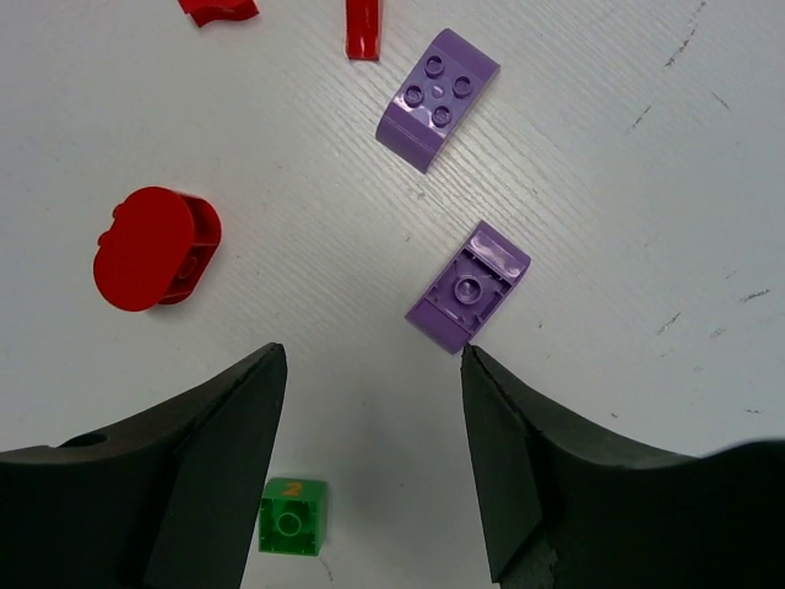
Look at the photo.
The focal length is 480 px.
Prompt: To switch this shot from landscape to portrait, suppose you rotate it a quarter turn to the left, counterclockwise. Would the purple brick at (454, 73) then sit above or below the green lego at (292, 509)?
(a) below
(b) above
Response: b

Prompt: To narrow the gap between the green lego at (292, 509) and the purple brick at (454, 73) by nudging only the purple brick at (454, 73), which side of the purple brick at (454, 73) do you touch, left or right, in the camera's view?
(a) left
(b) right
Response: b

